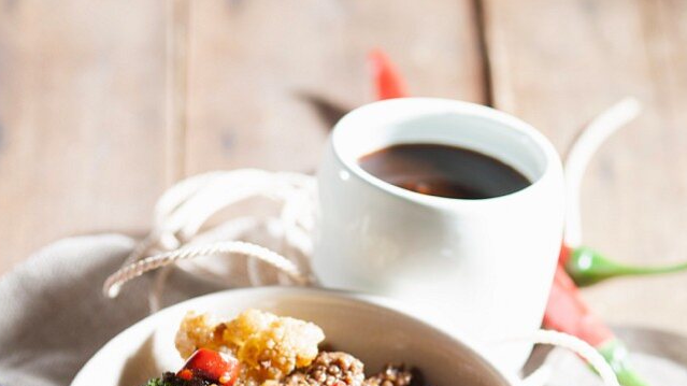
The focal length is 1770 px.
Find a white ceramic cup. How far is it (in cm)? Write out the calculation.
Position in the image: (443, 232)
Endpoints: (330, 138), (545, 301)
Span in the image = sqrt((545 - 330)^2 + (301 - 138)^2) = 270 px
True span: about 9.7 cm
Depth = focal length * true span / span in the image = 1770 * 9.7 / 270 = 63.6 cm
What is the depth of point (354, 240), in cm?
63.9
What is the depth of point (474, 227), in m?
0.620
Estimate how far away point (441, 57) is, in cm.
89.6
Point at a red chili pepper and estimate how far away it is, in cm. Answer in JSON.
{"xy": [601, 339], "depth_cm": 71.0}
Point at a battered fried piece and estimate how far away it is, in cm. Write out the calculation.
Position in the image: (254, 343)
Endpoints: (176, 334), (317, 351)
Span in the image = sqrt((317 - 176)^2 + (351 - 334)^2) = 142 px
True span: about 4.8 cm
Depth = focal length * true span / span in the image = 1770 * 4.8 / 142 = 59.8 cm
